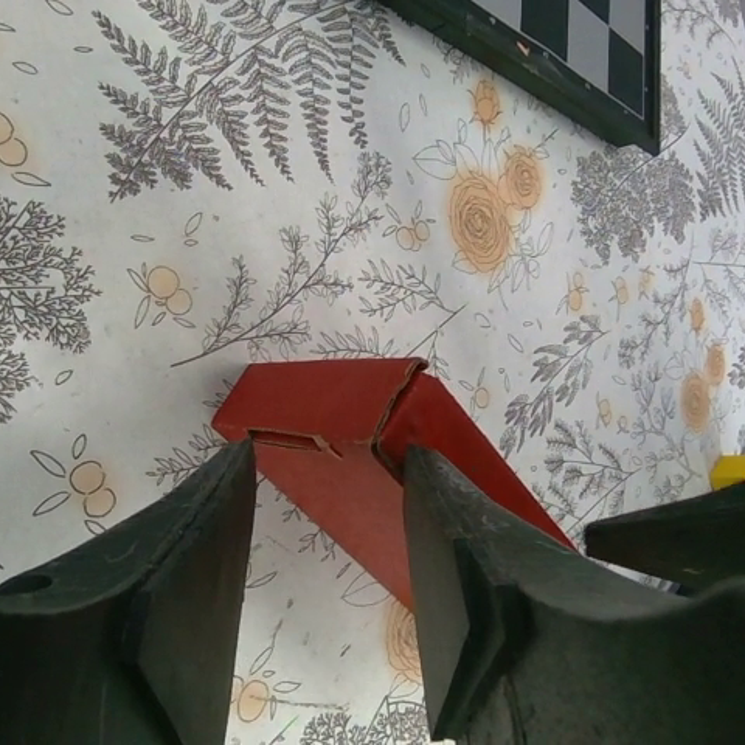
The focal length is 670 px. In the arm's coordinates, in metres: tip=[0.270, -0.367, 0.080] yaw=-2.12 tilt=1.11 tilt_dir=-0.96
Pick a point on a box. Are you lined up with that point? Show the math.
Box: pixel (332, 415)
Going straight down, the gripper lands at: (187, 457)
Error right in the picture ≈ 0.008 m
Error up in the picture ≈ 0.011 m
Picture right, in the arm's axes = (cos(yaw), sin(yaw)) = (cos(-2.12), sin(-2.12)) = (-0.522, -0.853)
Picture up, in the arm's axes = (-sin(yaw), cos(yaw)) = (0.853, -0.522)
Move = error right × picture right + error up × picture up = 0.008 × (-0.522, -0.853) + 0.011 × (0.853, -0.522) = (0.005, -0.013) m
Target = tip + move = (0.270, -0.367) + (0.005, -0.013) = (0.275, -0.380) m
Length of the move = √(0.005² + (-0.013)²) = 0.014 m
Lined up (within 0.02 m)? 0.014 < 0.02, so yes
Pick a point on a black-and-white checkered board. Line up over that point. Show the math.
Black-and-white checkered board: pixel (593, 34)
Going straight down, the gripper lands at: (187, 457)
Error right in the picture ≈ 0.195 m
Error up in the picture ≈ 0.200 m
Picture right, in the arm's axes = (cos(yaw), sin(yaw)) = (cos(-2.12), sin(-2.12)) = (-0.522, -0.853)
Picture up, in the arm's axes = (-sin(yaw), cos(yaw)) = (0.853, -0.522)
Move = error right × picture right + error up × picture up = 0.195 × (-0.522, -0.853) + 0.200 × (0.853, -0.522) = (0.069, -0.271) m
Target = tip + move = (0.270, -0.367) + (0.069, -0.271) = (0.339, -0.638) m
Length of the move = √(0.069² + (-0.271)²) = 0.280 m
Lined up already (within 0.02 m)? 0.280 ≥ 0.02, so no
